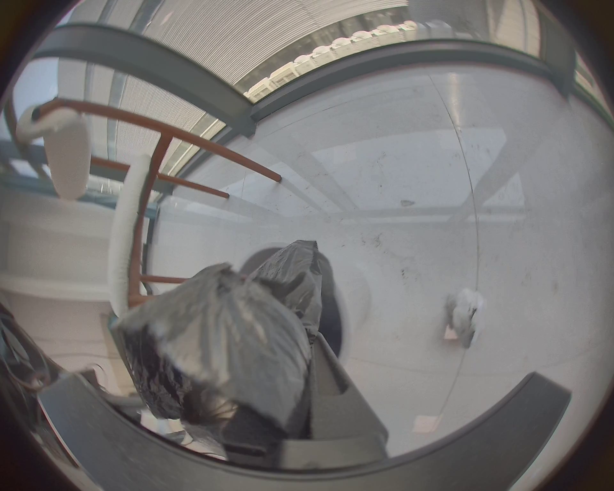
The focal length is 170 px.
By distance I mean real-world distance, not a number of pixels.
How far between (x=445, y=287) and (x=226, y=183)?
965 millimetres

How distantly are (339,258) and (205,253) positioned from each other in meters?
0.762

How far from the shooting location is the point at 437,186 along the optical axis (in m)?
0.312

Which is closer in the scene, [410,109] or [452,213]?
[452,213]

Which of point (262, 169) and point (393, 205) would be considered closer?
point (393, 205)

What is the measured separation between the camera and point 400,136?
362 mm

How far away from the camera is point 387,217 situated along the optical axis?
1.229ft

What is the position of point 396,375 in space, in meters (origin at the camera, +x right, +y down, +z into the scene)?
(0.223, 0.318, 0.312)

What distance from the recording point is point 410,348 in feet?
1.010

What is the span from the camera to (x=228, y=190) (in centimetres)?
76.7

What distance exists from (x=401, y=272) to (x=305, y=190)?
36.5cm

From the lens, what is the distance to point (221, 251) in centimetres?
73.9

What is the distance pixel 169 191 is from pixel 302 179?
177.0cm

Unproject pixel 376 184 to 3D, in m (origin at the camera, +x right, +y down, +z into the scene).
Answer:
(0.184, -0.158, 0.394)

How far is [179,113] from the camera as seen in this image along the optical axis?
62.9 cm

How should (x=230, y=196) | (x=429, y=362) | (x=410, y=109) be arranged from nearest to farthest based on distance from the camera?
(x=429, y=362) < (x=410, y=109) < (x=230, y=196)

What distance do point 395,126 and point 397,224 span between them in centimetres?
28.9

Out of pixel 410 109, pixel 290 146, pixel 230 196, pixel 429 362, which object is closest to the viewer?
pixel 429 362

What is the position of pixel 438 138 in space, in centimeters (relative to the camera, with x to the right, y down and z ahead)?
(34.1, -27.8, 30.7)

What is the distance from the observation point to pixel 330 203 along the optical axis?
46.0cm

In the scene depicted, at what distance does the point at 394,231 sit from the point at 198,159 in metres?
1.350

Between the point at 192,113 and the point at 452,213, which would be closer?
the point at 452,213

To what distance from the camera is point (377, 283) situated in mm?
372
